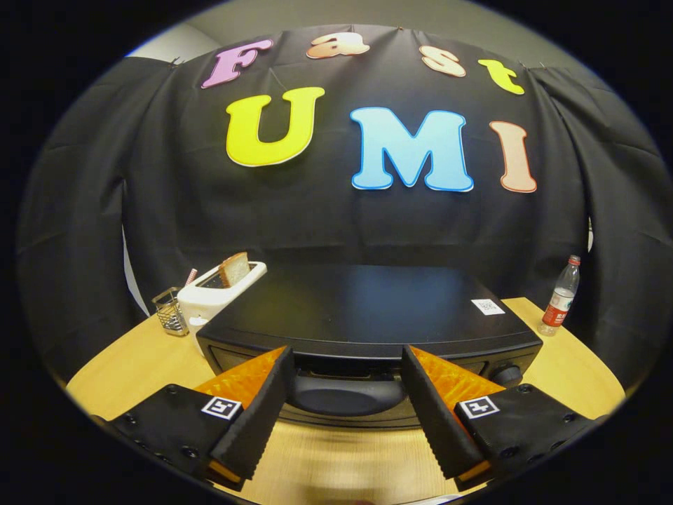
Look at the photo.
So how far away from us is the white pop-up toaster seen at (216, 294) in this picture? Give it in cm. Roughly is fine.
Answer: 32
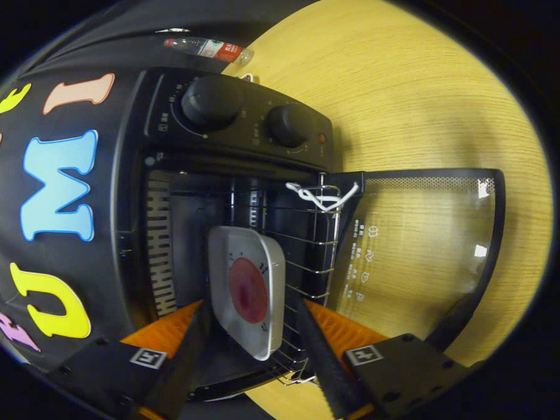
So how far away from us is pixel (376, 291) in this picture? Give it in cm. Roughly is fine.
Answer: 16
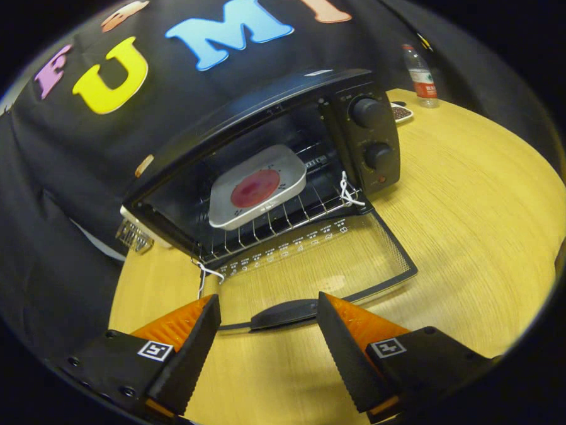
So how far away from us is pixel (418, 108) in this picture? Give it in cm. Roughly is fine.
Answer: 36
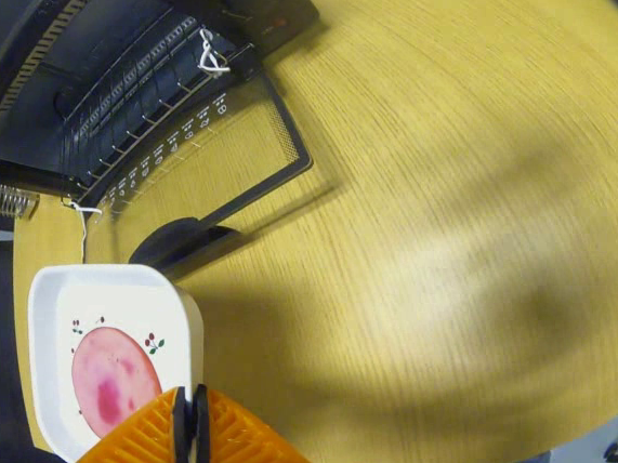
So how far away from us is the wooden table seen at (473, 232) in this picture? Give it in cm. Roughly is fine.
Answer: 18
